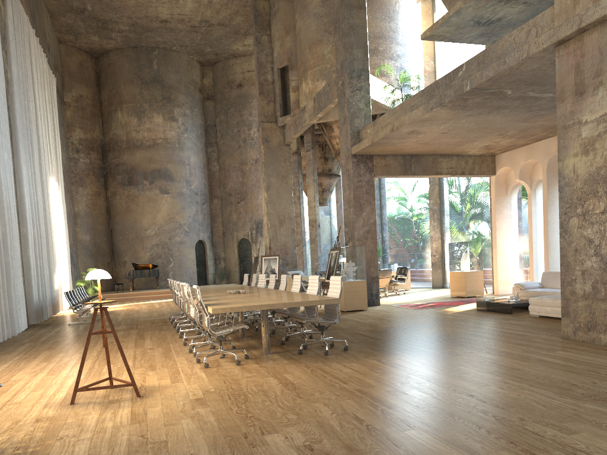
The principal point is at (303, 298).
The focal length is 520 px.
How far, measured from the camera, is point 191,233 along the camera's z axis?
25.4m

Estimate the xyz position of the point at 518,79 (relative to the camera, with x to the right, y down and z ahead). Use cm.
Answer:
(332, -336, 802)

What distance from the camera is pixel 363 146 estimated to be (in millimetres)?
12372

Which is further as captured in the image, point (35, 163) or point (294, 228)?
point (294, 228)

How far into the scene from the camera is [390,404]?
173 inches

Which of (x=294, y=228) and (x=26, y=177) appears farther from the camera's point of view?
(x=294, y=228)

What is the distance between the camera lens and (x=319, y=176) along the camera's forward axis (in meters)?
21.9

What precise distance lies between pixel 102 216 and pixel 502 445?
24830 millimetres

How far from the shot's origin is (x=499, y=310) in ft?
34.3

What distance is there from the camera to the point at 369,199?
13265 millimetres

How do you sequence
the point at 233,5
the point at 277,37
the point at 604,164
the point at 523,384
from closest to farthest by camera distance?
1. the point at 523,384
2. the point at 604,164
3. the point at 277,37
4. the point at 233,5

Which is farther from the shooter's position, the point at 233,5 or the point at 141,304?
the point at 233,5

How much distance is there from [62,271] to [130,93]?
36.1 feet

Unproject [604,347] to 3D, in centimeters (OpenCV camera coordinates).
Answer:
(365, 60, 633)

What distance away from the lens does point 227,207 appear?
2696 centimetres

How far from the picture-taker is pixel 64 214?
19229mm

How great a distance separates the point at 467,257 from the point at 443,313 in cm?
2582

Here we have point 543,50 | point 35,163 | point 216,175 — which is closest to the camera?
point 543,50

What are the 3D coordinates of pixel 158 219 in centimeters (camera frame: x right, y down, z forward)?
(-685, -371, 2463)

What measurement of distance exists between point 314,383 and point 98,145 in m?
23.5

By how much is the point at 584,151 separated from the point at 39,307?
12.6 m

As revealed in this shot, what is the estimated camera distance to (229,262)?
89.4 feet

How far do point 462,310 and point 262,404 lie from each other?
25.0 feet
